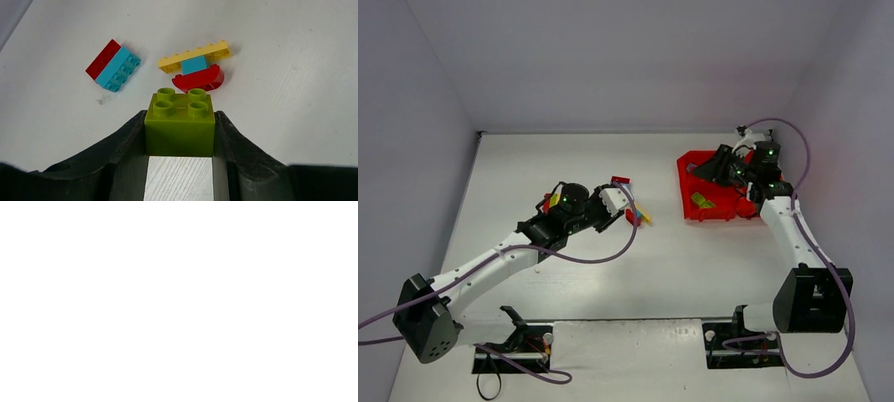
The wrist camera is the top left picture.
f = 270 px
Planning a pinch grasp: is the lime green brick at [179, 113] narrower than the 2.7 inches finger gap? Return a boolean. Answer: True
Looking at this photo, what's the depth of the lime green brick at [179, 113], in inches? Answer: Roughly 5.0 inches
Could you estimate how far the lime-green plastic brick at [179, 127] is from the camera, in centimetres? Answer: Roughly 12.0 centimetres
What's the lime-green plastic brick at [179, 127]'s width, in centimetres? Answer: Roughly 3.1 centimetres
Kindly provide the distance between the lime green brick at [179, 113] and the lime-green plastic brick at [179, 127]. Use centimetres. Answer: Roughly 0.8 centimetres
